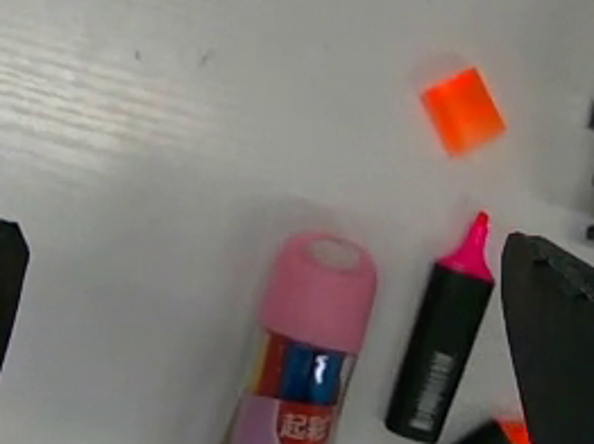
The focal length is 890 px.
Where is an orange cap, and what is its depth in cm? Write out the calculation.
Pixel: (461, 107)
Edges: (447, 79), (479, 144)
Span in pixels = √((479 - 447)² + (144 - 79)²) = 72 px
Actual span ≈ 3.1 cm
Distance = focal length × actual span / span in pixels = 890 × 3.1 / 72 = 38.3 cm
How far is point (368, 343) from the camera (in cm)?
37.5
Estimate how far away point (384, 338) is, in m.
0.38
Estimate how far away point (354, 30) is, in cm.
37.7
